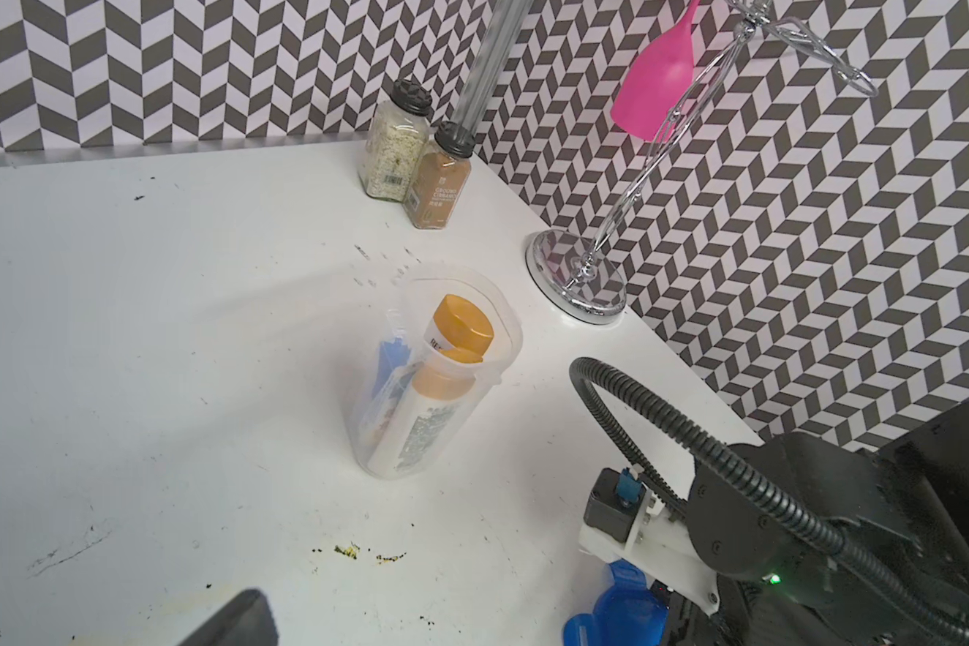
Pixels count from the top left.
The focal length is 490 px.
my fingertips and the blue toothbrush at pixel (390,364), less than 9 cm apart? Yes or no?
No.

gripper pushed 30 cm where it points... still short of the gold cap at pixel (460,326)? Yes or no?
No.

Left/right offset of the gold cap at pixel (460,326) with respect to the end effector, in cm?
1.8 cm to the left.

